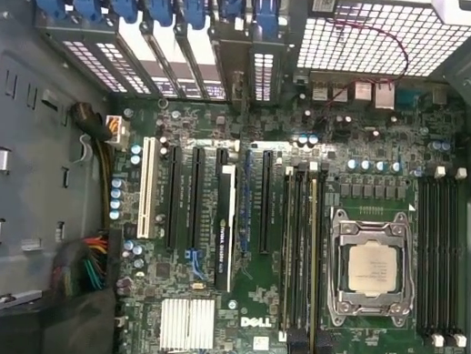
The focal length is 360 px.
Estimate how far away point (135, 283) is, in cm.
30.8
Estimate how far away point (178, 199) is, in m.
0.315
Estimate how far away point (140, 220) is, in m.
0.299
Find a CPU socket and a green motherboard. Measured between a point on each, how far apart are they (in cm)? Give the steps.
CPU socket: at (371, 282), depth ≈ 31.6 cm
Green motherboard: at (338, 168), depth ≈ 32.9 cm
Difference in the image plane ≈ 10.5 cm
Depth difference = 32.9 - 31.6 = 1.3 cm
Straight-line distance = √(difference in the image plane² + depth difference²) = √(10.5² + 1.3²) = 10.6 cm
